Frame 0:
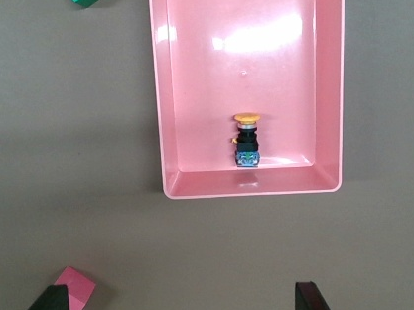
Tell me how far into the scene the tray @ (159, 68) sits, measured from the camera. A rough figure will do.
512 mm
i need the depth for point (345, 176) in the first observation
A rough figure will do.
617 mm
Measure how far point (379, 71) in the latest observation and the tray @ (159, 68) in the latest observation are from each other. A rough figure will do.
332 mm
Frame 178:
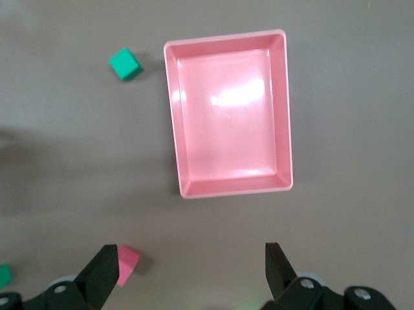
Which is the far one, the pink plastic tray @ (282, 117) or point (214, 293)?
point (214, 293)
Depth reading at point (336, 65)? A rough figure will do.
578 mm
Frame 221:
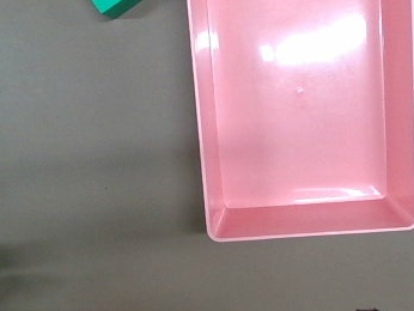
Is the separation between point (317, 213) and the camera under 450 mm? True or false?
false
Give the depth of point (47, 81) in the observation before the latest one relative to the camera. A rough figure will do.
606 mm
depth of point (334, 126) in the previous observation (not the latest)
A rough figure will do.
601 mm
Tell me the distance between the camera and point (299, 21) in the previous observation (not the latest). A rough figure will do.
565 mm
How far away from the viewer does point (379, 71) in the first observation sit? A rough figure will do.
577 mm
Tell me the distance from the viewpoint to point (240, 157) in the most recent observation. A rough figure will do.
614 mm
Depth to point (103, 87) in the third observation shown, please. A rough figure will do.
621 mm
